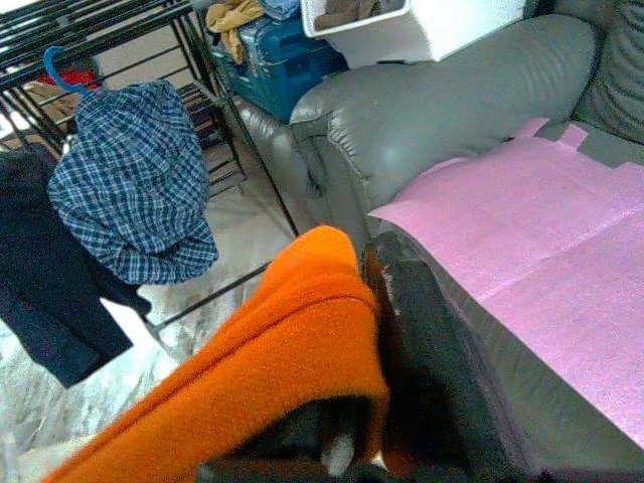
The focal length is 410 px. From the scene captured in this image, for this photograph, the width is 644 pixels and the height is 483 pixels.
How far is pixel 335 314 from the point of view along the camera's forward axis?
0.061 metres

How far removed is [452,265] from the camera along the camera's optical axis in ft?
1.922

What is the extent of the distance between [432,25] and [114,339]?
82.4cm

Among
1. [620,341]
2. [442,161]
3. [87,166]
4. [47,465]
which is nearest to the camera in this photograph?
[620,341]

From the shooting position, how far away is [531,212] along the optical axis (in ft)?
2.083

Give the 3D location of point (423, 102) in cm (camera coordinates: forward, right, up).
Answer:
(74.3, 18.5, 24.5)

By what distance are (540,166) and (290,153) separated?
603 millimetres

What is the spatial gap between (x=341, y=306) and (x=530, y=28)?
100.7 centimetres

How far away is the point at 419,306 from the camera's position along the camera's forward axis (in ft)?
0.207

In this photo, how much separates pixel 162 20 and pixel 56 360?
21.77 inches

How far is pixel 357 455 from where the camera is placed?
62 mm

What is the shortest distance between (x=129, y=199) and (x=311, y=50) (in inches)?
23.96

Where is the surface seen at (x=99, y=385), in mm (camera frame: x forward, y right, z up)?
(1161, -637, -430)

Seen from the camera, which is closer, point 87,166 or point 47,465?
point 87,166

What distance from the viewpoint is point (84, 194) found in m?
0.590

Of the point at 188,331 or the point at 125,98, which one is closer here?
the point at 125,98

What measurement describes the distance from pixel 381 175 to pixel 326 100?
24.9 centimetres

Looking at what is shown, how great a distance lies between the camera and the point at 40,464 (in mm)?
1014

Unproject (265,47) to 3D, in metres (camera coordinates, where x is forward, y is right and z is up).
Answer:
(0.974, -0.136, 0.451)

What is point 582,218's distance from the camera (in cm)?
61.2

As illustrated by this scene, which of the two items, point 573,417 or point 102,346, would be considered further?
point 102,346

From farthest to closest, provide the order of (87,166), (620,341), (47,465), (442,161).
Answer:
(47,465) → (442,161) → (87,166) → (620,341)

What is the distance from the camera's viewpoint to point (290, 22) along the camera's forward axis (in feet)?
3.214
